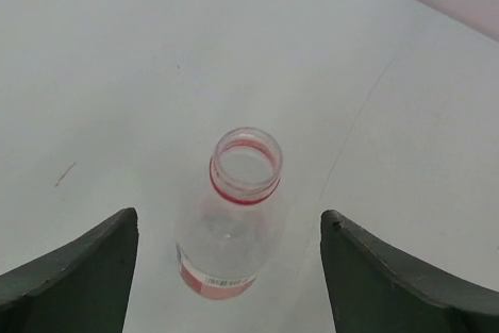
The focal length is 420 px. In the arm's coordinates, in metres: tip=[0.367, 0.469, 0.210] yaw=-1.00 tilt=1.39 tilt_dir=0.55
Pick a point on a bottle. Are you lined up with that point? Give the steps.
Bottle: at (230, 217)
Spot straight below the gripper: (212, 310)
Error right in the image ≈ 0.003 m
Error up in the image ≈ 0.018 m
Image right, in the arm's axes = (cos(yaw), sin(yaw)) = (cos(-1.00), sin(-1.00)) = (0.540, -0.841)
Image up, in the arm's axes = (-sin(yaw), cos(yaw)) = (0.841, 0.540)
Move = error right · image right + error up · image up = 0.003 · (0.540, -0.841) + 0.018 · (0.841, 0.540) = (0.017, 0.007) m
New position = tip + move = (0.367, 0.469) + (0.017, 0.007) = (0.384, 0.476) m
Distance to move = √(0.017² + 0.007²) = 0.018 m
Lined up (within 0.02 m)? 0.018 < 0.02, so yes
